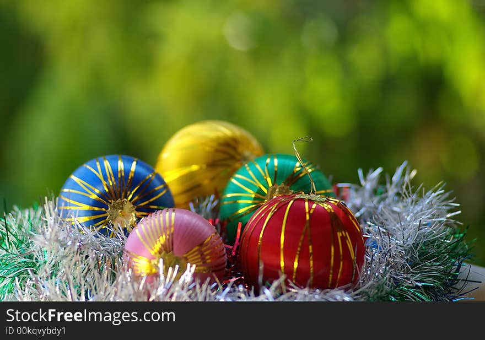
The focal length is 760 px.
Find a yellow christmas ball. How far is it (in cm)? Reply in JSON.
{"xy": [204, 158], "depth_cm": 45.3}
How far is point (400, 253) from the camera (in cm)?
38.3
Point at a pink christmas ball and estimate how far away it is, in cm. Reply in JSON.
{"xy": [175, 246], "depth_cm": 34.4}
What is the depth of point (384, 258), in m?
0.379
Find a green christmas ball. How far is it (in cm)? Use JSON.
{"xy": [267, 187], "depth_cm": 40.7}
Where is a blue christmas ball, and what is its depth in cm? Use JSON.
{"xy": [112, 194], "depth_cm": 39.0}
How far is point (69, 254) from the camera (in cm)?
35.3
